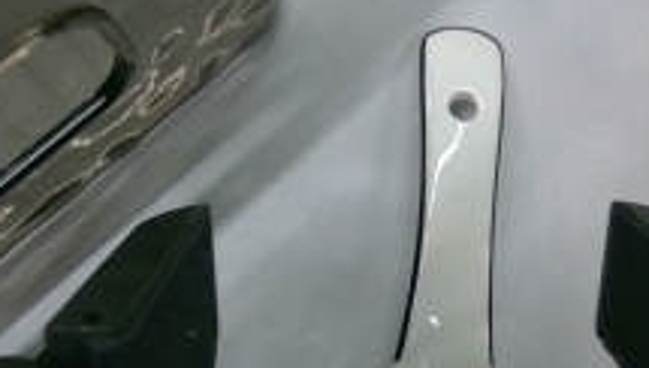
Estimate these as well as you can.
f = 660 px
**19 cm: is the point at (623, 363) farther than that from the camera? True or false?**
false

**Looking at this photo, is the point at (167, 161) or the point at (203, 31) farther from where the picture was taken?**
the point at (167, 161)

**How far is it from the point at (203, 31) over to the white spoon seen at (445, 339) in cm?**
7.4 cm

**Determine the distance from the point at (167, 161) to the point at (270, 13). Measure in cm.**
3.7 cm

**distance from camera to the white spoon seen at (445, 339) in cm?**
12.8 cm

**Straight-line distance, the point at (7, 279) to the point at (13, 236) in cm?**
1.6 cm

